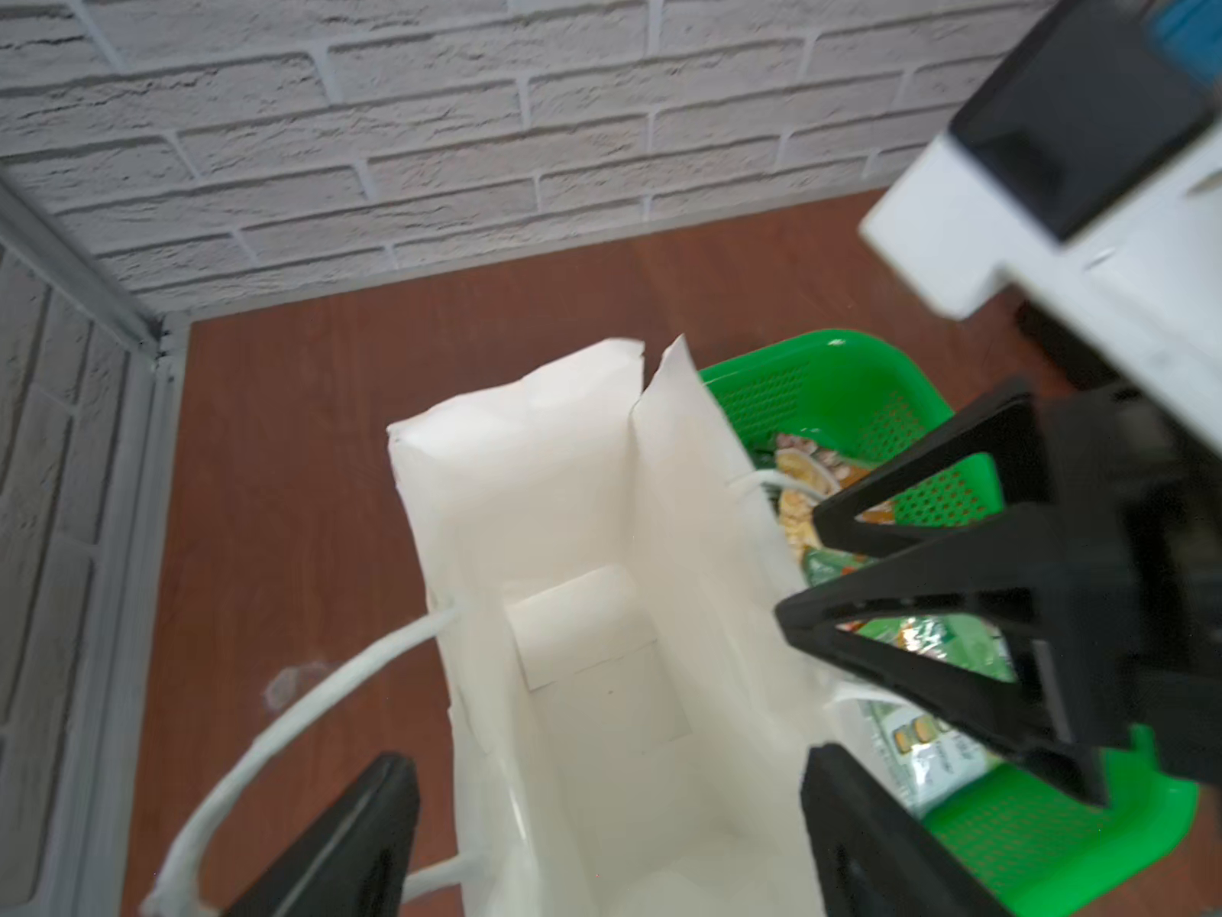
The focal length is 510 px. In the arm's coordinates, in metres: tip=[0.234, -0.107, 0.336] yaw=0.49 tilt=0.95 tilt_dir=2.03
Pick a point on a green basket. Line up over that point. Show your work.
Green basket: pixel (832, 387)
Going straight down, the gripper lands at: (598, 758)
Error right in the image ~ 0.200 m
Error up in the image ~ 0.269 m
Image right, in the arm's axes = (cos(yaw), sin(yaw)) = (cos(0.49), sin(0.49)) = (0.882, 0.471)
Image up, in the arm's axes = (-sin(yaw), cos(yaw)) = (-0.471, 0.882)
Move = error right * image right + error up * image up = 0.200 * (0.882, 0.471) + 0.269 * (-0.471, 0.882) = (0.050, 0.331) m
Goal = tip + move = (0.234, -0.107) + (0.050, 0.331) = (0.284, 0.224) m
Length of the move = sqrt(0.050**2 + 0.331**2) = 0.335 m
Lined up before moving (within 0.02 m)? 0.335 >= 0.02, so no
